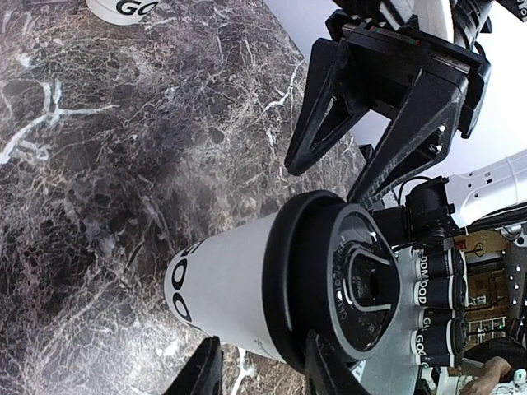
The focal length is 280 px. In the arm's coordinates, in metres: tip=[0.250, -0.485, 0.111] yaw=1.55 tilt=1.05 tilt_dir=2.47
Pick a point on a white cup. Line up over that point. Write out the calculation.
White cup: at (123, 12)
Where the gripper would land: (263, 348)
Gap right in the picture ≈ -0.067 m
Gap up in the picture ≈ 0.217 m
Picture right, in the arm's axes = (cos(yaw), sin(yaw)) = (cos(1.55), sin(1.55)) = (0.021, 1.000)
Picture up, in the arm's axes = (-sin(yaw), cos(yaw)) = (-1.000, 0.021)
Move = gap right × picture right + gap up × picture up = -0.067 × (0.021, 1.000) + 0.217 × (-1.000, 0.021) = (-0.218, -0.062) m
Goal = tip + move = (0.250, -0.485) + (-0.218, -0.062) = (0.032, -0.547) m
Length of the move = √((-0.218)² + (-0.062)²) = 0.227 m
Lined up to begin with (within 0.02 m)? 0.227 ≥ 0.02, so no
